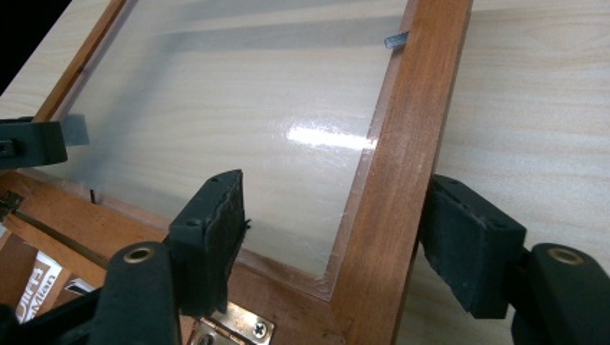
Operator: For the spot at pixel (x=406, y=216) and the spot at pixel (x=128, y=56), which is farther from the camera?
Robot: spot at pixel (x=128, y=56)
Operator: What's the distance to the spot at pixel (x=261, y=327) from the camera position? Report lengths in centimeters. Number only.
Robot: 8.9
Operator: Is the spot at pixel (x=240, y=114) less than 10 centimeters out from the lens? True or false?
Robot: false
